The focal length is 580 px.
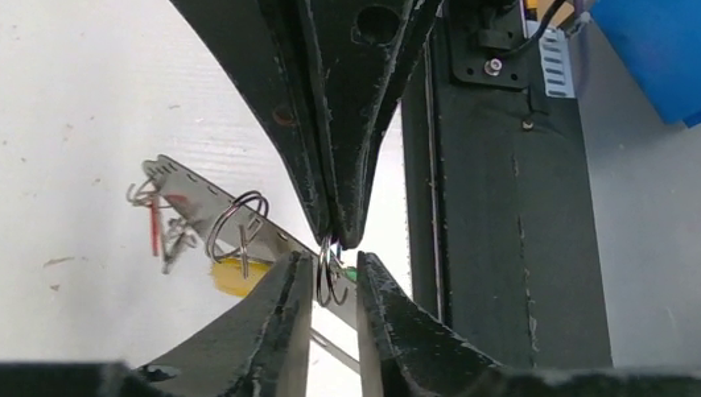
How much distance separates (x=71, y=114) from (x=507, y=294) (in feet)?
1.09

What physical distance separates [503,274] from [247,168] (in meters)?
0.20

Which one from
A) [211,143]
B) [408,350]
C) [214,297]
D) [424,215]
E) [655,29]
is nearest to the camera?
[408,350]

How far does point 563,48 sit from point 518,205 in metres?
0.16

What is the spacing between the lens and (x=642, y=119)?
0.51 m

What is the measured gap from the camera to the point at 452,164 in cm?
44.2

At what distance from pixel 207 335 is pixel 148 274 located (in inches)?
11.56

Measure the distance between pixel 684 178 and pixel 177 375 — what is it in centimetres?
53.2

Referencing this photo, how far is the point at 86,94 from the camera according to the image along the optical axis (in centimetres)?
38.4

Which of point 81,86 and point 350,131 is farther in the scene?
point 81,86

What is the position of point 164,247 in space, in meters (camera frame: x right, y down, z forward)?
(-0.121, 0.032, 0.370)

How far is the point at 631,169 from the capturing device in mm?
486

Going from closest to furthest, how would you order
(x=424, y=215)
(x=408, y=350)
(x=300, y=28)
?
1. (x=408, y=350)
2. (x=300, y=28)
3. (x=424, y=215)

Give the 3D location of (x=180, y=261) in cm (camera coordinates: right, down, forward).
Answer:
(-11.1, 4.1, 37.0)

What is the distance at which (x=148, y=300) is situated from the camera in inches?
14.11

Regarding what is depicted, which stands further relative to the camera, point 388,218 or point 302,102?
point 388,218

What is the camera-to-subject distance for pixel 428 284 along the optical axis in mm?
413

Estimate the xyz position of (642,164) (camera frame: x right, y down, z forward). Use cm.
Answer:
(24.9, -2.9, 49.1)

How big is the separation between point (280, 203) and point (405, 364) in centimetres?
32.6

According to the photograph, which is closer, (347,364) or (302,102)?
(302,102)

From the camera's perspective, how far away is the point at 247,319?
0.10m

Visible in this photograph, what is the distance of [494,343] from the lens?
1.349 feet

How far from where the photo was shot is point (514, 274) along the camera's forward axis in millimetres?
429
